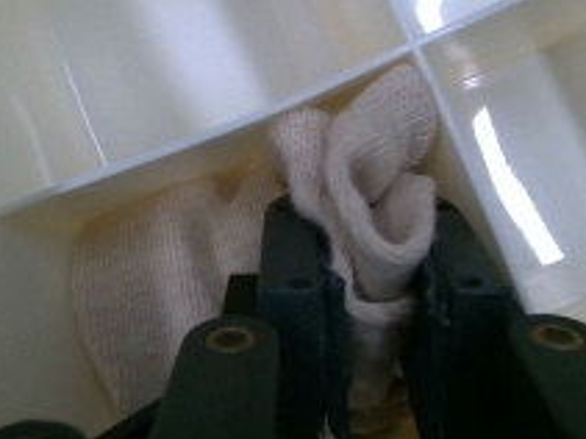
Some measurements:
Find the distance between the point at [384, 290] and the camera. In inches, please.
3.4 inches

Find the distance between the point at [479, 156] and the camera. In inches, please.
5.3 inches

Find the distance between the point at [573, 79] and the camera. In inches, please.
5.3 inches

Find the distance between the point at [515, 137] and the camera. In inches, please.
5.3 inches

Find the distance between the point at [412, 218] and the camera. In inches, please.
3.4 inches

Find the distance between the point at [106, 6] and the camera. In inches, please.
5.3 inches

